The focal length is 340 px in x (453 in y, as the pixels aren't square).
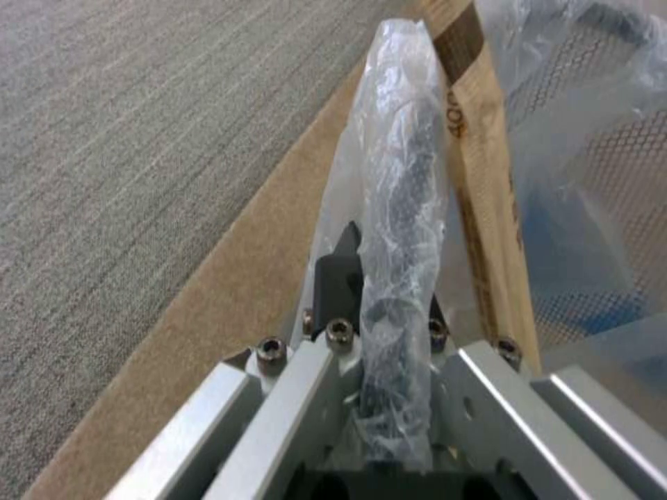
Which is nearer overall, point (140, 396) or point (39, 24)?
point (140, 396)

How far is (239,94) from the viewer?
0.640 metres

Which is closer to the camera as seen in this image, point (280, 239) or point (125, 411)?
point (125, 411)

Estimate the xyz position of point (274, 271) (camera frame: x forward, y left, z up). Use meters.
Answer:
(0.453, 0.078, -0.021)

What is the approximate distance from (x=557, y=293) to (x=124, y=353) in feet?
1.387

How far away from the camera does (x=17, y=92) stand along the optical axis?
0.585 metres

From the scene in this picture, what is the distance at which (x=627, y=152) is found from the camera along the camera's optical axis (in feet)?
0.485

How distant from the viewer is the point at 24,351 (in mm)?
378

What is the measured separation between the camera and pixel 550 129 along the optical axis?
0.151m

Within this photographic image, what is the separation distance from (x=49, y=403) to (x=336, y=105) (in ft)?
1.768

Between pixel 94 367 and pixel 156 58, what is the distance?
1.638 feet

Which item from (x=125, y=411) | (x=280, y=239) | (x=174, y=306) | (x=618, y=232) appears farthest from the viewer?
(x=280, y=239)

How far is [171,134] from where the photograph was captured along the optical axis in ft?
1.870

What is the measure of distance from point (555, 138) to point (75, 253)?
531 mm

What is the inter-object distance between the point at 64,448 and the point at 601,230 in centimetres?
46.0

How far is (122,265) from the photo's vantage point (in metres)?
0.441

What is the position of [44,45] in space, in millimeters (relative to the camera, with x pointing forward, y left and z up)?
(658, 566, 302)

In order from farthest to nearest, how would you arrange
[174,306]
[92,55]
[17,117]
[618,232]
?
[92,55]
[17,117]
[174,306]
[618,232]

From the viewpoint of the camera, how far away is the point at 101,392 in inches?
14.33

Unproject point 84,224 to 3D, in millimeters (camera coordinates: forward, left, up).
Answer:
(467, 346, 27)

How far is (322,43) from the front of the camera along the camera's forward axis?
2.497 ft

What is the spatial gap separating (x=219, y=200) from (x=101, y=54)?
40.5cm
